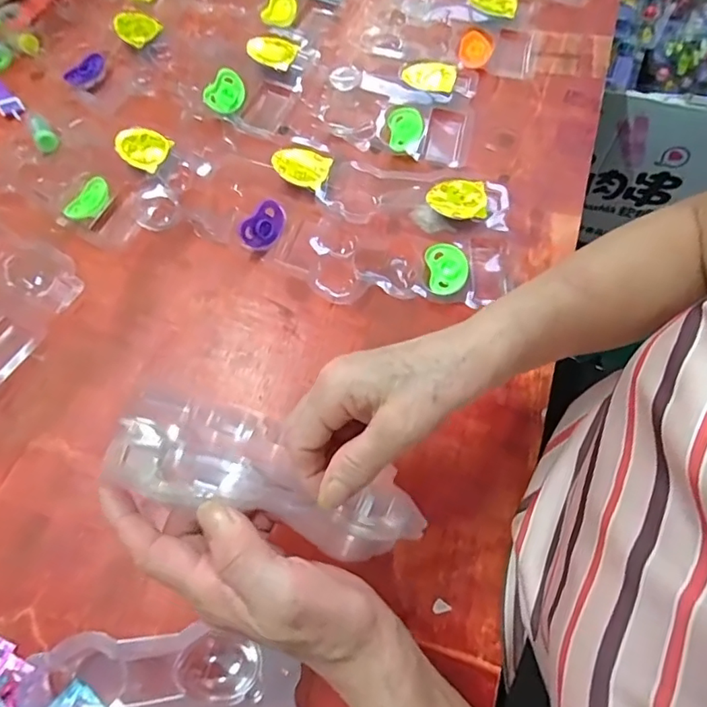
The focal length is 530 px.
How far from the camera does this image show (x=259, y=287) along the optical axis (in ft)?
1.498

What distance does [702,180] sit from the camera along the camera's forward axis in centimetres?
76.9

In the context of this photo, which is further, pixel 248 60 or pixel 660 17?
pixel 660 17

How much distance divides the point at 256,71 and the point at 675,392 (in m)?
0.489

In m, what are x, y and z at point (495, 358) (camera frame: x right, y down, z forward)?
(0.073, 0.003, 0.270)

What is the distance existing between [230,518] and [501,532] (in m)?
0.221

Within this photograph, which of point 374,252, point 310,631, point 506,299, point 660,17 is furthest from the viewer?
point 660,17

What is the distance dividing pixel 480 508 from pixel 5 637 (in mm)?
339

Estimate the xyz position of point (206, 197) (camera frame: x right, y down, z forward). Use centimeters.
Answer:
(-13.5, -14.3, 48.5)

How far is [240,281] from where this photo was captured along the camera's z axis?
461 millimetres

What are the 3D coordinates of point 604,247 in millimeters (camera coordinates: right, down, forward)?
(161, -68, 339)

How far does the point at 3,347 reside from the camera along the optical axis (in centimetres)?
44.4

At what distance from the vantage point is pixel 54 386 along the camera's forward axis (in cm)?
42.7

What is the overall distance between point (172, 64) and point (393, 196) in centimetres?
28.5

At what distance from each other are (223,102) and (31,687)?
0.505m

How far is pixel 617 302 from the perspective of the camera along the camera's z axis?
311 mm

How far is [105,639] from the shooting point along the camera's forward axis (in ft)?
1.098

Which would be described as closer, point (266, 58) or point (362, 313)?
point (362, 313)

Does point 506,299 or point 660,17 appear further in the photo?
point 660,17

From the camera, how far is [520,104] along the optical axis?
0.533 m

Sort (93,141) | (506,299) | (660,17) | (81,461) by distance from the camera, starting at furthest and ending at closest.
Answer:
(660,17)
(93,141)
(81,461)
(506,299)

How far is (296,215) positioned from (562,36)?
360 mm

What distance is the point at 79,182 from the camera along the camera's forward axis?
489 mm
